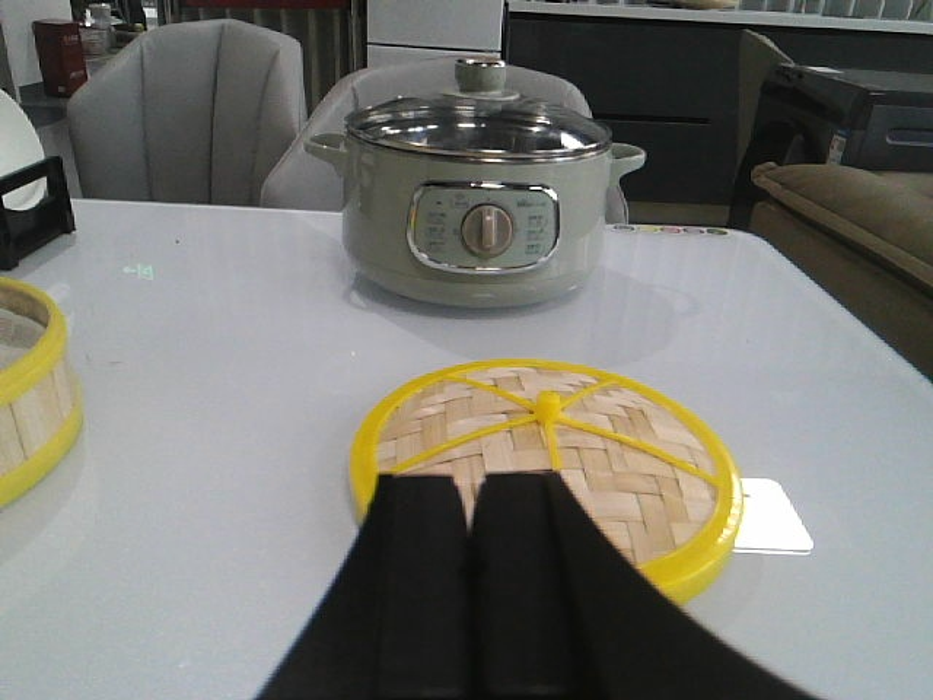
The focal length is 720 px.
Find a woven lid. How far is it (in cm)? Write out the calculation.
Location: (643, 465)
Endpoints: (373, 411), (739, 513)
Span in the image = sqrt((739 - 373)**2 + (513 - 411)**2) = 380 px
Actual span ~ 21.5 cm
Distance = focal length * actual span / span in the image = 720 * 21.5 / 380 = 40.7 cm
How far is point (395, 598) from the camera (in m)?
0.083
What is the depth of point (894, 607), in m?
0.350
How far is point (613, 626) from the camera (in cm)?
7.4
